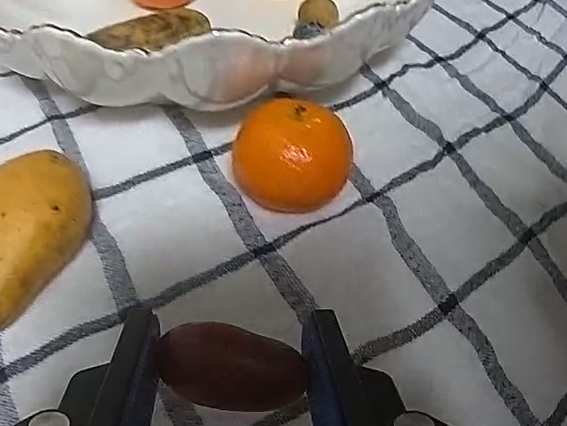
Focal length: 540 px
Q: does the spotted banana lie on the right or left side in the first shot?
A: left
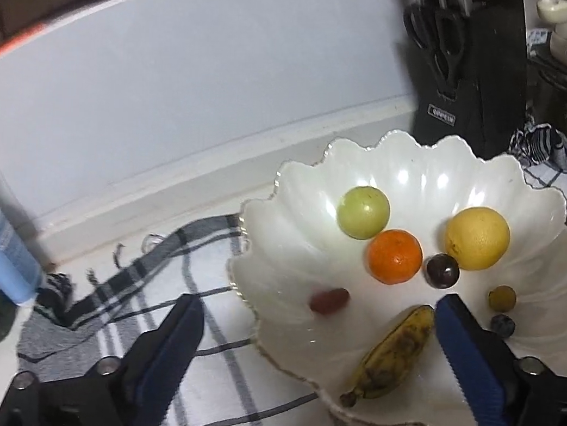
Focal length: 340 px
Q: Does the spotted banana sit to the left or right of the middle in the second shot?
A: right
